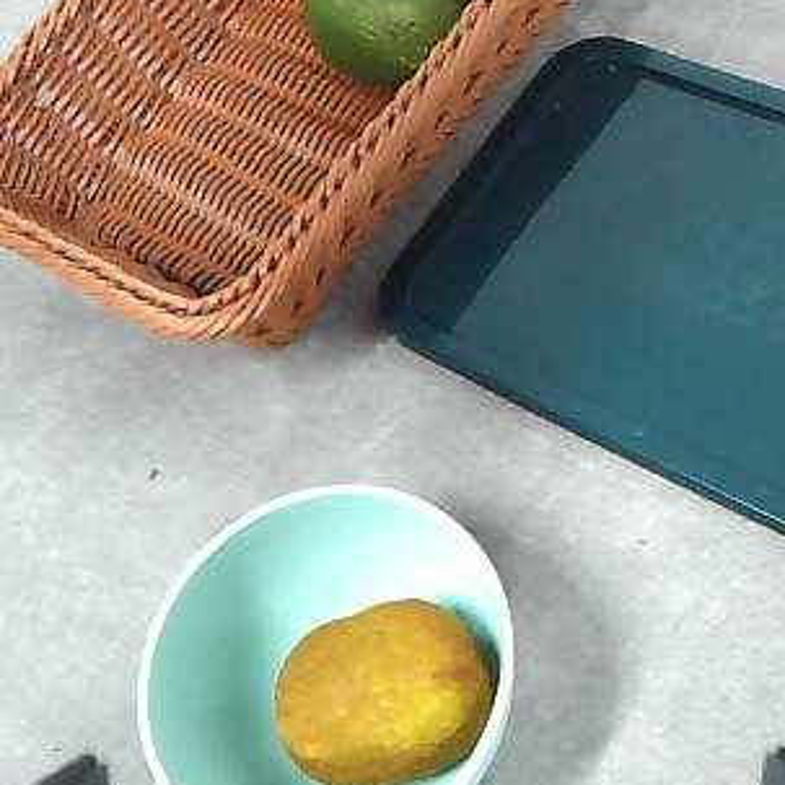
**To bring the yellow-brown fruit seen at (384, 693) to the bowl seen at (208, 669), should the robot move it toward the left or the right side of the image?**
Left

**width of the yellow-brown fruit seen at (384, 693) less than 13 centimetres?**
Yes

